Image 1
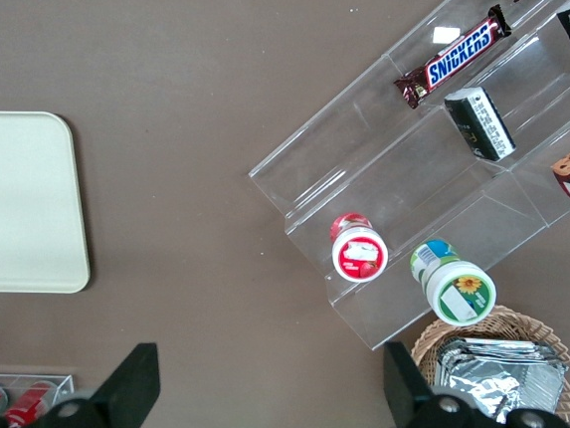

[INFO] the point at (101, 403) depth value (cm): 11
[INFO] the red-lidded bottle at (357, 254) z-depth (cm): 38
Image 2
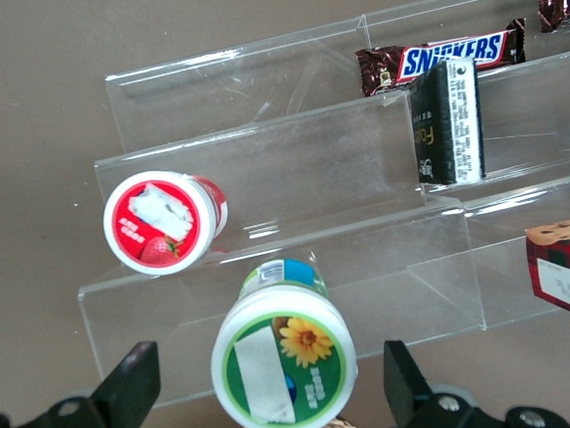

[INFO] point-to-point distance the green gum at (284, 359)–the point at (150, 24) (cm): 34
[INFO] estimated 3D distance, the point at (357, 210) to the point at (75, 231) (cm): 27
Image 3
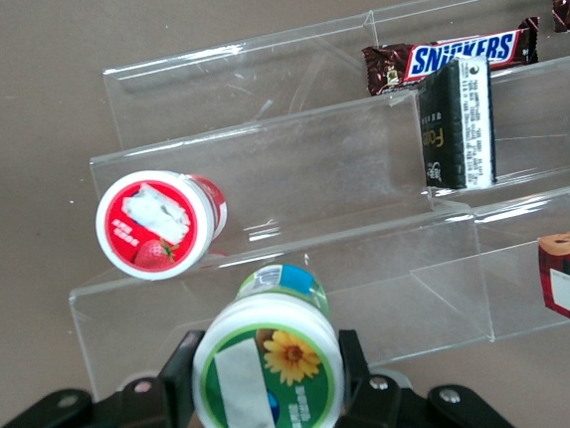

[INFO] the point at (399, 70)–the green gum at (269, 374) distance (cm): 27
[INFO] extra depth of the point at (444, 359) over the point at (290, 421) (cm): 24
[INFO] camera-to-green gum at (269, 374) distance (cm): 13
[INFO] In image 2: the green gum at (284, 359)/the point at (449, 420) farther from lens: green gum at (284, 359)
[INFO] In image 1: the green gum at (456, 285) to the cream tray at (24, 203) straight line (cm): 58
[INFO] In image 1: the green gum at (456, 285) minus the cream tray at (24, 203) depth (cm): -25
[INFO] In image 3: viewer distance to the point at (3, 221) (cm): 36
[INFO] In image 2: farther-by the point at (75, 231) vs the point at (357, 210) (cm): 9
